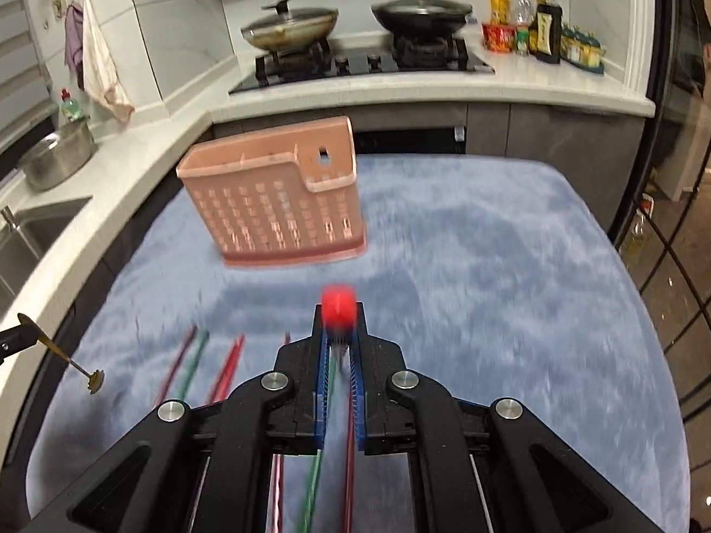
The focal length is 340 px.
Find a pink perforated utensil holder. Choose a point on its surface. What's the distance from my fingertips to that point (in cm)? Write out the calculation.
Where the fingertips would meet: at (342, 325), depth ≈ 12.9 cm
Pink perforated utensil holder: at (276, 195), depth ≈ 33.6 cm
Ahead = object depth − fingertip depth = 33.6 − 12.9 = 20.7 cm
Right of the fingertips ≈ -6.6 cm
Down from the fingertips ≈ -7.5 cm
Straight-line distance = √(ahead² + right² + down²) = √(20.7² + (-6.6)² + (-7.5)²) = 23.0 cm
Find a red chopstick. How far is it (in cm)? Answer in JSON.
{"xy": [225, 380], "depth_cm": 28.6}
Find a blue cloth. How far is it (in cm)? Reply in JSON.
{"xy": [489, 271], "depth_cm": 33.5}
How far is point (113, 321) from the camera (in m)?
0.363
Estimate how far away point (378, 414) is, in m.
0.064
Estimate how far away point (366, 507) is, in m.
0.186
